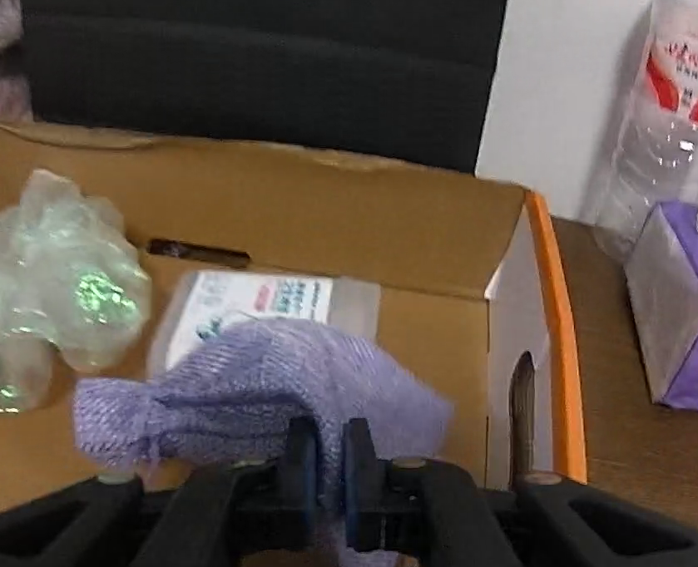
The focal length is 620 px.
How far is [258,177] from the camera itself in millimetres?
294

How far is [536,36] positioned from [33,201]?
0.303m

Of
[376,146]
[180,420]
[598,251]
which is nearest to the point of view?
[180,420]

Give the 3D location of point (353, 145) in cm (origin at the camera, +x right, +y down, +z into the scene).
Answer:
(0.3, -6.5, 28.7)

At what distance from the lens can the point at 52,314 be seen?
22.9 centimetres

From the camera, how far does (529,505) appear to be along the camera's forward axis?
0.273 ft

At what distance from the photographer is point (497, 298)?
295 millimetres

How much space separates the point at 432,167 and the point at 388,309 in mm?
75

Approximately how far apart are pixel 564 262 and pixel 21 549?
1.142 feet

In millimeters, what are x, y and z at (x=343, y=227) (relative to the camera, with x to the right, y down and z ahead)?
(-3, -28, 306)

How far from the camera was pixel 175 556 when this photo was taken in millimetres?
66

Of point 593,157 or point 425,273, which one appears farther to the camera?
point 593,157

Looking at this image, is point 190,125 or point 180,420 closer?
point 180,420

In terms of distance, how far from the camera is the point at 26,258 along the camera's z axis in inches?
9.52

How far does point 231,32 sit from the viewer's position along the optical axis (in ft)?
0.877

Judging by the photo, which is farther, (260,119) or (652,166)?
(652,166)

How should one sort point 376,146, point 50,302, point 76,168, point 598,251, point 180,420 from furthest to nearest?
1. point 598,251
2. point 76,168
3. point 376,146
4. point 50,302
5. point 180,420

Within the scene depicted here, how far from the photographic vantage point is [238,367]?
15.0 cm

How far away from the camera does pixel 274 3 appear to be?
255mm

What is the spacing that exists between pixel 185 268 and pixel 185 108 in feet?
0.280

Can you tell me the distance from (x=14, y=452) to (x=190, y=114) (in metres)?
0.184

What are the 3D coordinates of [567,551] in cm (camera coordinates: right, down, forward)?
(2.7, 3.3, 6.9)

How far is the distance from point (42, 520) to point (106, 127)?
0.942ft
